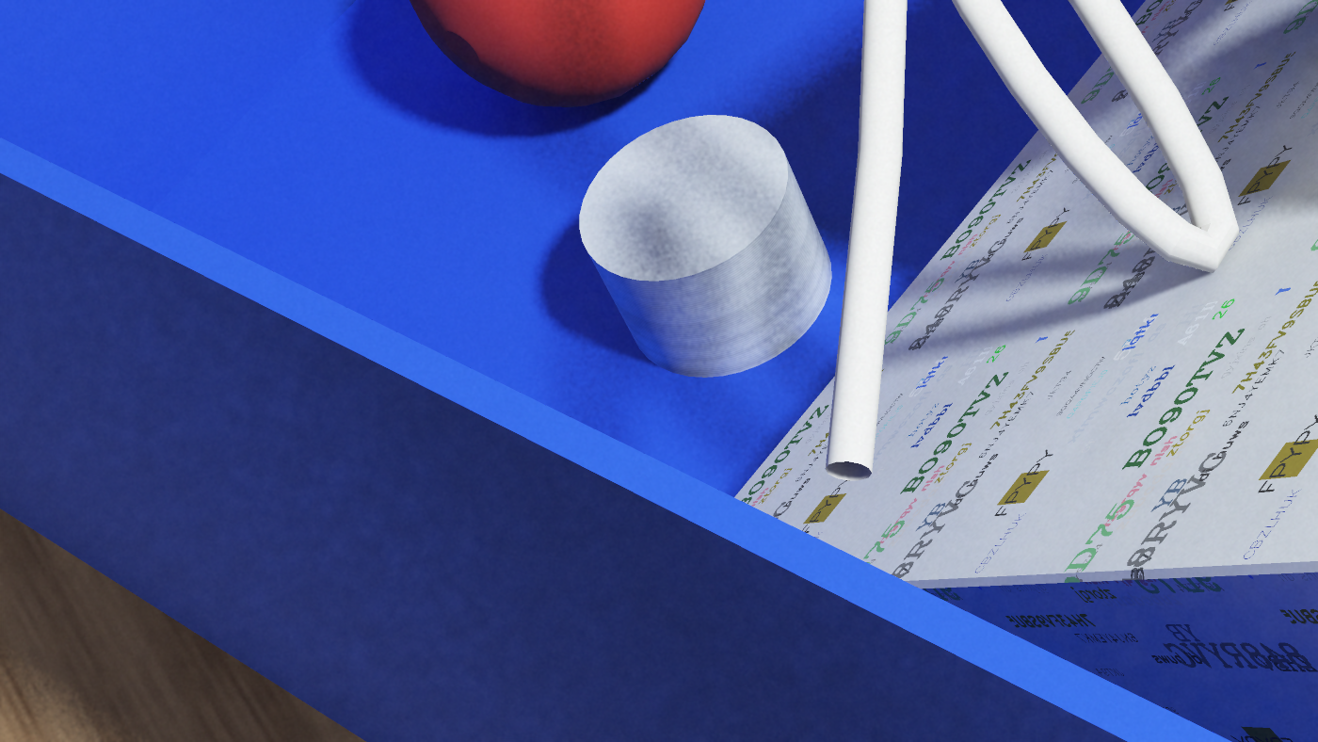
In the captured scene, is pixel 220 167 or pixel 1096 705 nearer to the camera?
pixel 1096 705

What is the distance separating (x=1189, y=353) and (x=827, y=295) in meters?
0.184

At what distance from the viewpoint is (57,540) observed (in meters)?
0.554

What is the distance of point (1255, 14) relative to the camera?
0.432 meters

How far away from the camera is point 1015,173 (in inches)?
18.34

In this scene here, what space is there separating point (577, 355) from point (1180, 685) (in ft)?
0.762

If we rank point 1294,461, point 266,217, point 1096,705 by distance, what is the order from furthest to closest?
1. point 266,217
2. point 1294,461
3. point 1096,705

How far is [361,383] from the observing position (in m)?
0.323

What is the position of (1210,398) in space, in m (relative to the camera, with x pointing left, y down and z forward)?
(-0.067, 0.003, 0.331)

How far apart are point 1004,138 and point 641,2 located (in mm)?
77

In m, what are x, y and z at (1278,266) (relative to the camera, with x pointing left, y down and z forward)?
(-0.079, -0.013, 0.346)

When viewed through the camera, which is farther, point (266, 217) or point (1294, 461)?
point (266, 217)

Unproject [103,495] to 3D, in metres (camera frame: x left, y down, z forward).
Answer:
(0.099, 0.022, 0.485)

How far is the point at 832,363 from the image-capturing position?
0.516m

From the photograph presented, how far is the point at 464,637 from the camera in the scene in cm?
38.7

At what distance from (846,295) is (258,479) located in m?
0.098

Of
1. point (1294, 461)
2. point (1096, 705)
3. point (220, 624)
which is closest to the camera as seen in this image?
point (1096, 705)

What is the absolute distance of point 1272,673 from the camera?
305mm

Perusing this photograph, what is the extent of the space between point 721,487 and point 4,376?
13.2 centimetres

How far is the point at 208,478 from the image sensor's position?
16.45 inches

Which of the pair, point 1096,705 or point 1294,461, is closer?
point 1096,705

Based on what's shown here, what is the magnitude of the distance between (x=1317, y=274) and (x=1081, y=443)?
38mm

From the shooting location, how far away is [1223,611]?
0.988 ft
